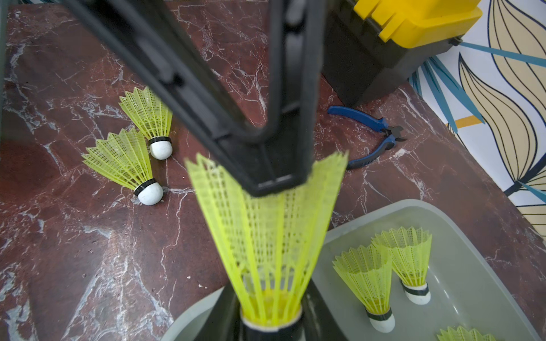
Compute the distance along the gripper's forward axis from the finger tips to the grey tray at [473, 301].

about 7.9 centimetres

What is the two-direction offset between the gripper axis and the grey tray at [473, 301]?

right by 24.5 centimetres / down by 14.9 centimetres

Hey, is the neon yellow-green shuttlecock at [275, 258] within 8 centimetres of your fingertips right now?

yes

